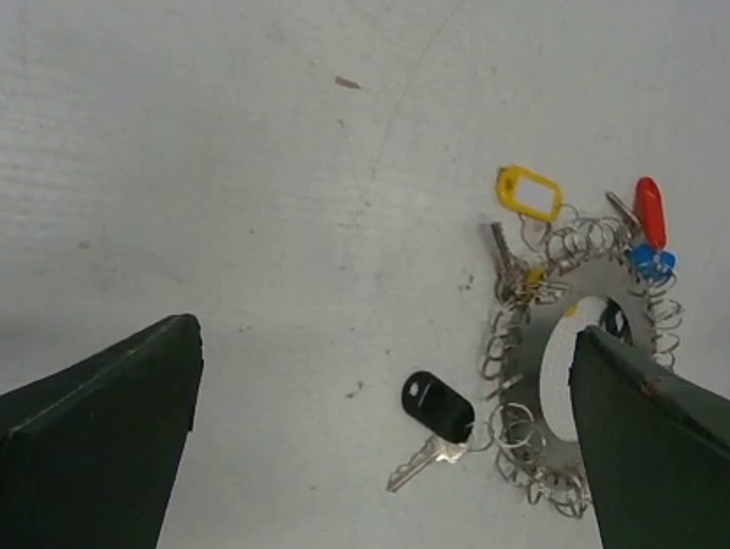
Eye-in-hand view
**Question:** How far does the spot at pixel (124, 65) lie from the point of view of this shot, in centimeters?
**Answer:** 23.8 centimeters

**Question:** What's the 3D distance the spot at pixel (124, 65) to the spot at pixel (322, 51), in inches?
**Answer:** 3.2 inches

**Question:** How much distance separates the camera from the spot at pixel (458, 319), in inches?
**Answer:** 13.3 inches

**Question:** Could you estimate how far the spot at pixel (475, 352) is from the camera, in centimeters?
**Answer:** 34.5 centimeters

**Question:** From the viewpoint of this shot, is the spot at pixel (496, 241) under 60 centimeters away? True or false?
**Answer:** True

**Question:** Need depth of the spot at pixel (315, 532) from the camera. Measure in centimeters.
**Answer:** 29.5 centimeters

